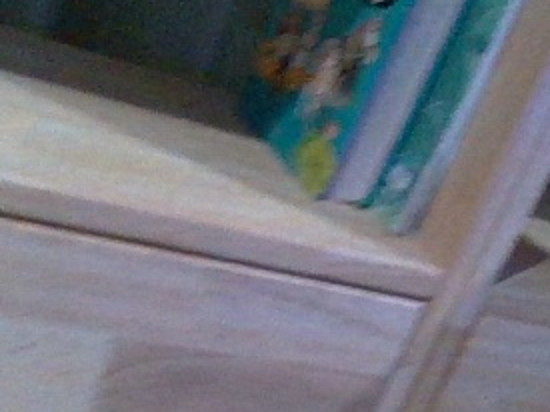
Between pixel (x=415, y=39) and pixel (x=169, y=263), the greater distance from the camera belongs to pixel (x=415, y=39).
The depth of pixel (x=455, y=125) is 44 centimeters.
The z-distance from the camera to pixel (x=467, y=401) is 48 centimeters.
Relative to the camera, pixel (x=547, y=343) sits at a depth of 48 centimeters.
